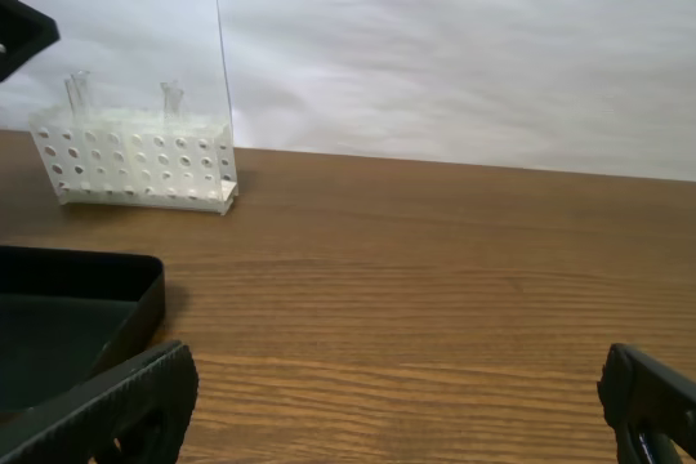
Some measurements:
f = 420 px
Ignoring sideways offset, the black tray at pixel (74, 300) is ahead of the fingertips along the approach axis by 19 cm.
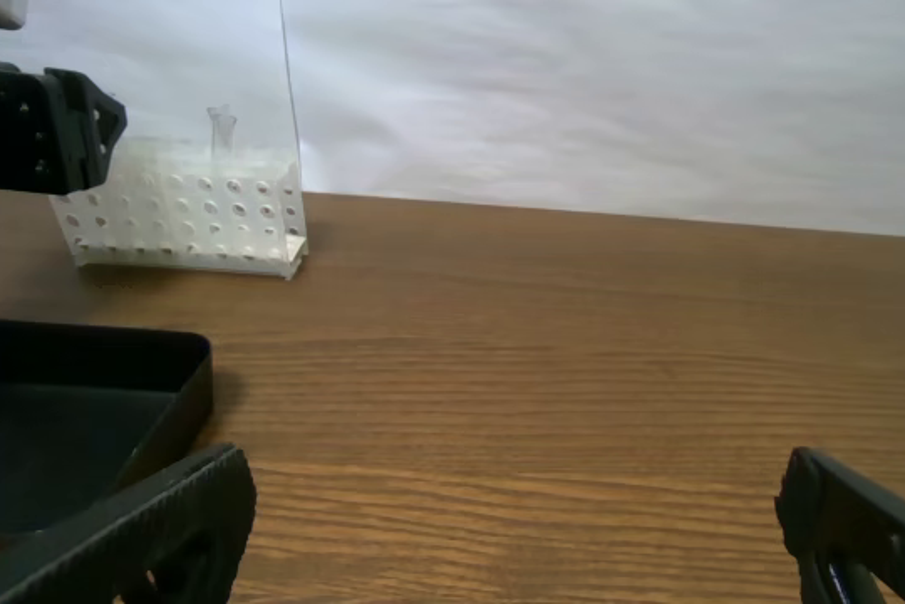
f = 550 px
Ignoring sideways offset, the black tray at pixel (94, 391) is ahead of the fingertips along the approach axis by 19 cm.
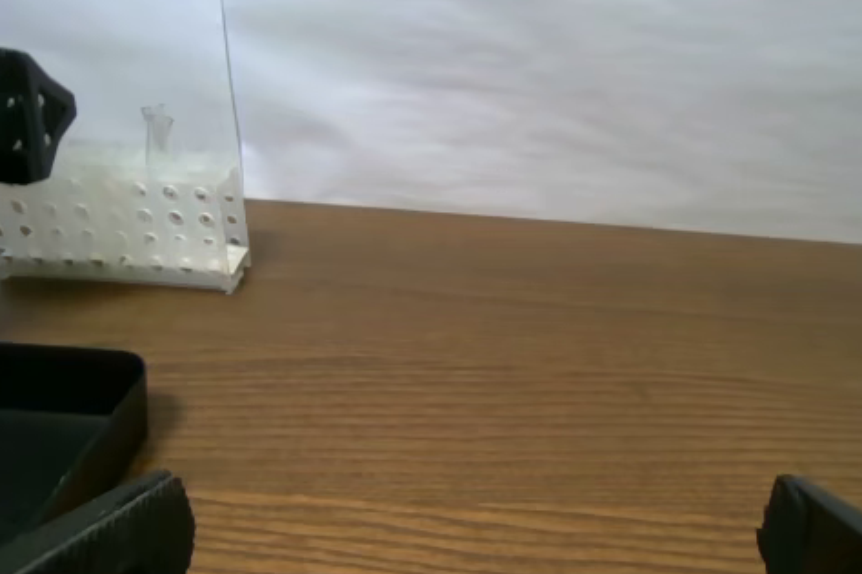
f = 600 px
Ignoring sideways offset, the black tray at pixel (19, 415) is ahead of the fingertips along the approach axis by 19 cm.
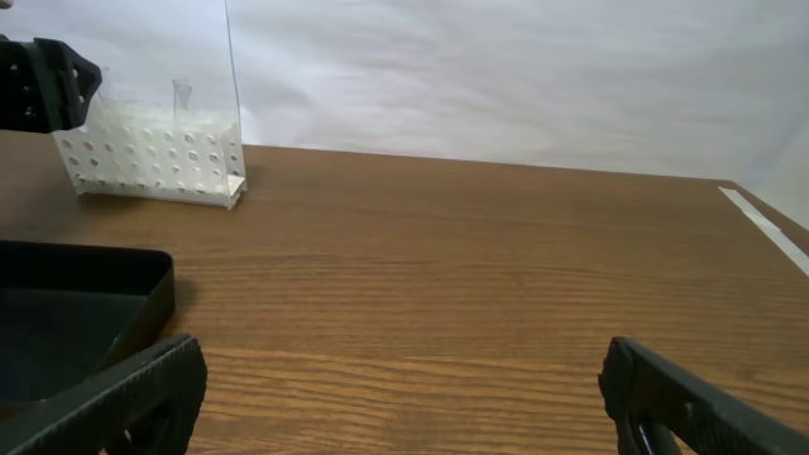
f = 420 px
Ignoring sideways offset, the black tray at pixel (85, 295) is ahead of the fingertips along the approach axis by 19 cm.
